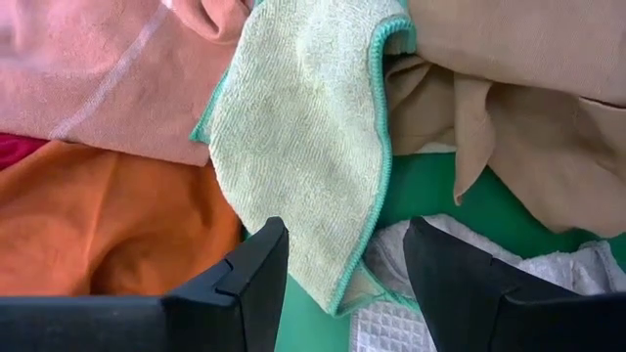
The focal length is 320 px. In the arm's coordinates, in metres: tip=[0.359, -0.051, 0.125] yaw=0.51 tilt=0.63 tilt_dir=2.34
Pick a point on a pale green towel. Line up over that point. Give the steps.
Pale green towel: at (304, 137)
Spot straight below the gripper: (359, 246)
Offset right in the image ≈ -0.032 m
Offset up in the image ≈ 0.068 m
Image right, in the arm's axes = (cos(yaw), sin(yaw)) = (cos(0.51), sin(0.51)) = (0.873, 0.488)
Image up, in the arm's axes = (-sin(yaw), cos(yaw)) = (-0.488, 0.873)
Move = offset right × image right + offset up × image up = -0.032 × (0.873, 0.488) + 0.068 × (-0.488, 0.873) = (-0.061, 0.044) m
Target = tip + move = (0.359, -0.051) + (-0.061, 0.044) = (0.298, -0.007) m
Length of the move = √((-0.061)² + 0.044²) = 0.075 m
Lined up before the move (within 0.02 m)? 0.075 ≥ 0.02, so no
